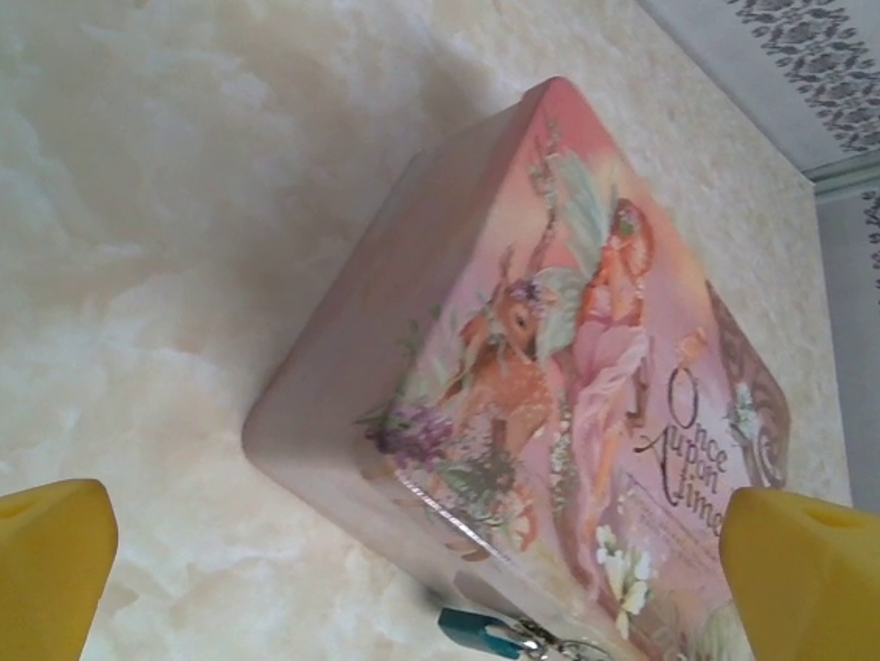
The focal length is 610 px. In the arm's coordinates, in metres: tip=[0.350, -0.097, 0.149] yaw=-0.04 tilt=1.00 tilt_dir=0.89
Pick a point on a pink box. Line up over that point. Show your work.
Pink box: pixel (548, 350)
Where the gripper would land: (122, 491)
Offset right in the image ≈ 0.101 m
Offset up in the image ≈ 0.046 m
Image right, in the arm's axes = (cos(yaw), sin(yaw)) = (cos(-0.04), sin(-0.04)) = (0.999, -0.040)
Image up, in the arm's axes = (-sin(yaw), cos(yaw)) = (0.040, 0.999)
Move = offset right × image right + offset up × image up = 0.101 × (0.999, -0.040) + 0.046 × (0.040, 0.999) = (0.103, 0.042) m
Goal = tip + move = (0.350, -0.097) + (0.103, 0.042) = (0.453, -0.055) m
Distance to move = √(0.103² + 0.042²) = 0.111 m
Lined up before the move (within 0.02 m)? 0.111 ≥ 0.02, so no
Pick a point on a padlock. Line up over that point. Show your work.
Padlock: pixel (478, 632)
Where the gripper would land: (122, 491)
Offset right in the image ≈ 0.126 m
Offset up in the image ≈ -0.052 m
Image right, in the arm's axes = (cos(yaw), sin(yaw)) = (cos(-0.04), sin(-0.04)) = (0.999, -0.040)
Image up, in the arm's axes = (-sin(yaw), cos(yaw)) = (0.040, 0.999)
Move = offset right × image right + offset up × image up = 0.126 × (0.999, -0.040) + (-0.052) × (0.040, 0.999) = (0.124, -0.057) m
Goal = tip + move = (0.350, -0.097) + (0.124, -0.057) = (0.474, -0.154) m
Distance to move = √(0.124² + (-0.057)²) = 0.136 m
Lined up before the move (within 0.02 m)? 0.136 ≥ 0.02, so no
